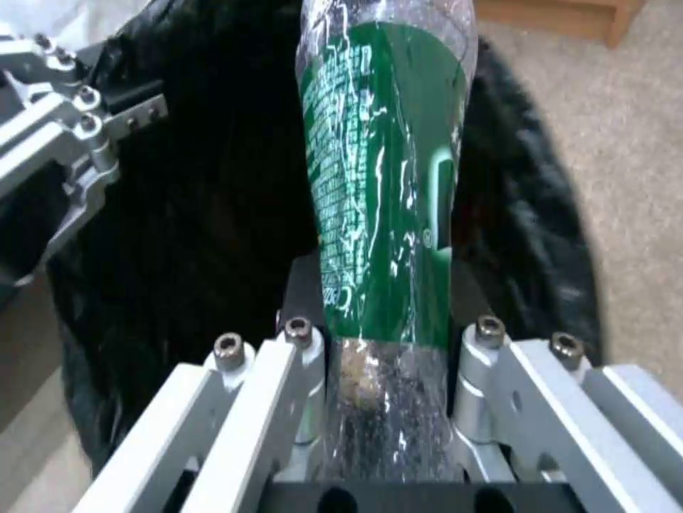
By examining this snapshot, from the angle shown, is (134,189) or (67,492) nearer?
(134,189)

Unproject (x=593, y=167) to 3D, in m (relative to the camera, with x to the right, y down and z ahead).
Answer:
(0.390, -0.106, 0.537)

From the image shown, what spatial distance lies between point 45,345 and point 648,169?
1.12 m

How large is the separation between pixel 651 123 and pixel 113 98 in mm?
709

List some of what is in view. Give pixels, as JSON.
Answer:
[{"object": "bottle", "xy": [383, 193]}]

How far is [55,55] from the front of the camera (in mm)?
160

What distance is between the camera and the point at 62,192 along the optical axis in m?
0.15

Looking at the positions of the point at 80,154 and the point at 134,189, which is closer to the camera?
the point at 80,154

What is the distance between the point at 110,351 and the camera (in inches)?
7.85

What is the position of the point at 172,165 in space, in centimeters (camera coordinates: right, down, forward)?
(-10.0, -4.1, 20.4)

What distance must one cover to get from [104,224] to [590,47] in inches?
31.99

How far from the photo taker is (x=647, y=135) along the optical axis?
53.3cm

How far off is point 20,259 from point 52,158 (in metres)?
0.03

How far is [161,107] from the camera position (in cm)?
17.3

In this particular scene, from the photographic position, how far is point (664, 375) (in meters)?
0.39

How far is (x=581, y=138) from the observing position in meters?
0.57

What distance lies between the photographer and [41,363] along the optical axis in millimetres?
715

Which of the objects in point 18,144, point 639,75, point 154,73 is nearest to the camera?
point 18,144
